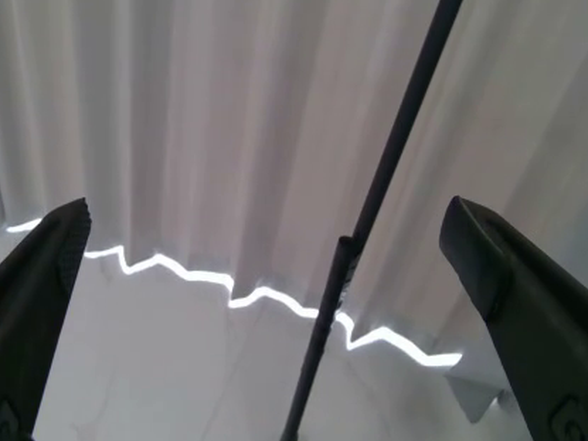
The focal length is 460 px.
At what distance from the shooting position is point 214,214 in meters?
1.457

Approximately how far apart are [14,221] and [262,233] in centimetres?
93.6

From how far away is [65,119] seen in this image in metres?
1.345

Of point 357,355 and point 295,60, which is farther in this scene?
point 357,355

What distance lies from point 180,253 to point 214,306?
234 millimetres

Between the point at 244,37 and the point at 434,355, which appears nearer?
the point at 244,37

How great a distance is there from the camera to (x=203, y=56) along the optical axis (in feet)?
3.833

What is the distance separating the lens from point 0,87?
1.304m

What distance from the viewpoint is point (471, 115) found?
3.743 feet

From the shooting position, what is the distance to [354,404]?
1.311m

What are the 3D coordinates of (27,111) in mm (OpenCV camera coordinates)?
(-824, -341, 1341)

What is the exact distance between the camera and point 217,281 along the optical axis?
5.120 ft

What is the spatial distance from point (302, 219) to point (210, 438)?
663mm

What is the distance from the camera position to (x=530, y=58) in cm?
104.3

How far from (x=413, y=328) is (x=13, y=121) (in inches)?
57.16

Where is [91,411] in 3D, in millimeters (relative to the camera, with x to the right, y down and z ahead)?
(-509, 484, 1103)

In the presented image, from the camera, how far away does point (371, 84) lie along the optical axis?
3.686 feet

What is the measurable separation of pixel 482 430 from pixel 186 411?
812 millimetres

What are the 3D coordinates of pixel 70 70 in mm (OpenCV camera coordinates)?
(-637, -431, 1252)

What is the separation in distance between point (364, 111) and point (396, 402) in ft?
2.655

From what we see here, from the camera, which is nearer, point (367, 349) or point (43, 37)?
point (43, 37)
